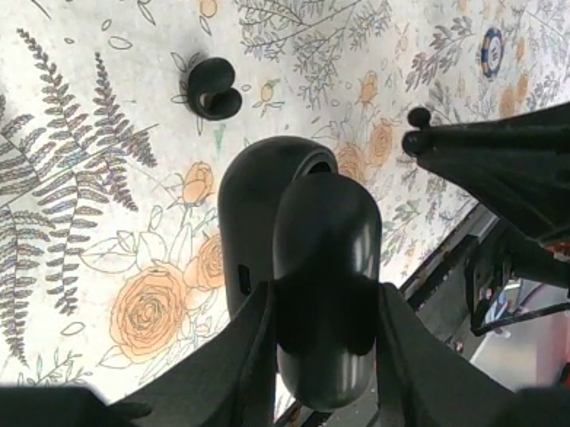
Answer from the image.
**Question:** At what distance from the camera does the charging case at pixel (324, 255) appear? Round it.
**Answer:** Looks like 13 cm.

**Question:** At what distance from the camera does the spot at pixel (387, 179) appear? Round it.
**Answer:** Looks like 40 cm.

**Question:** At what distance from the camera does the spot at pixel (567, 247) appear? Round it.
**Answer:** Looks like 32 cm.

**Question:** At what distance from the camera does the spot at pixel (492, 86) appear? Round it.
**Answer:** Looks like 52 cm.

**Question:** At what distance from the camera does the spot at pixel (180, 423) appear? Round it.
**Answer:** Looks like 7 cm.

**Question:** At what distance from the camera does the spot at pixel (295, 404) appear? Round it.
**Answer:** Looks like 37 cm.

